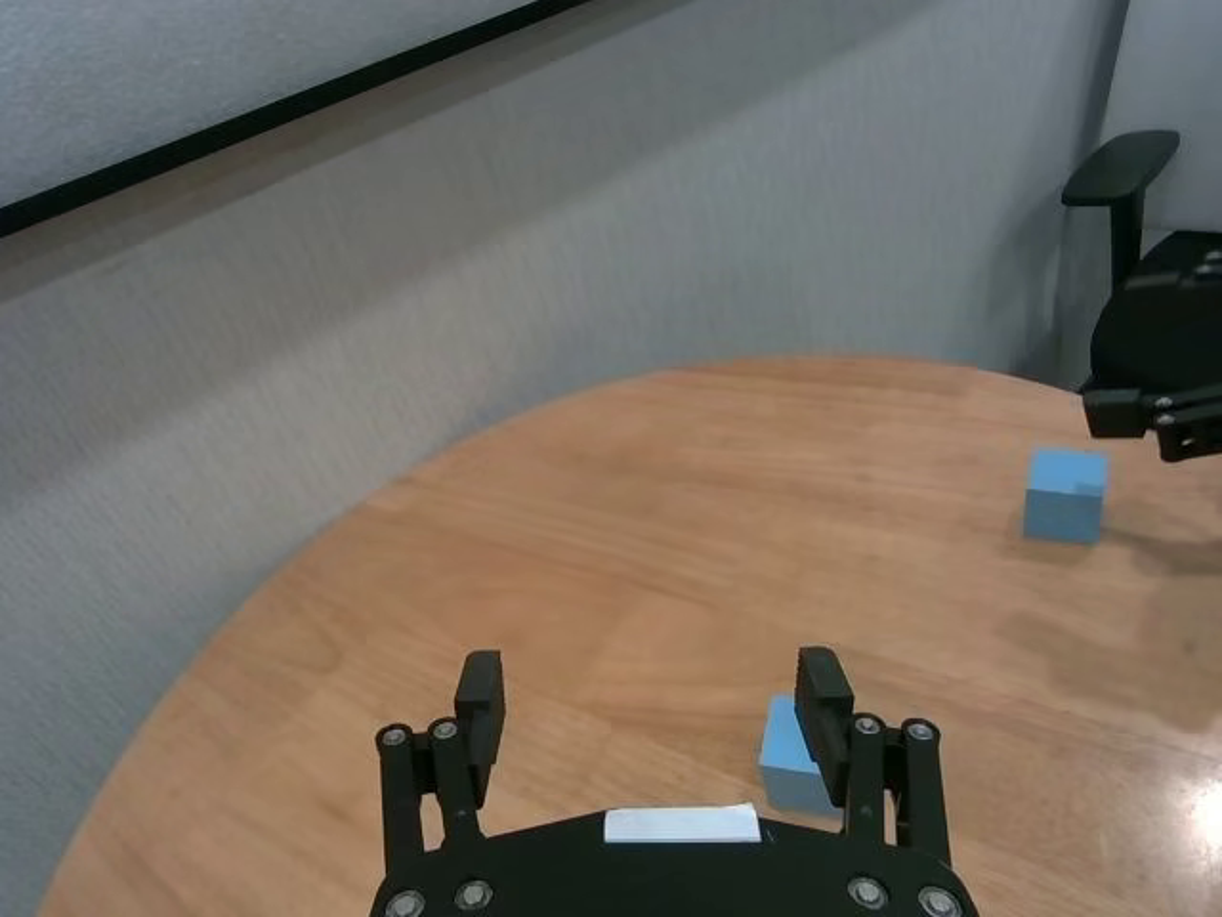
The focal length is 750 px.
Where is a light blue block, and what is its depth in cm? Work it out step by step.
Position in the image: (1066, 482)
Opposite edges: (1060, 539), (1070, 452)
Apparent size = √((1070 - 1060)² + (539 - 452)²) = 88 px
Physical size ≈ 4.0 cm
Distance from the camera = focal length × physical size / apparent size = 750 × 4.0 / 88 = 34.1 cm
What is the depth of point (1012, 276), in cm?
113.0
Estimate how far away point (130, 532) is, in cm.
44.1
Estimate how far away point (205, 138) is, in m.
0.380
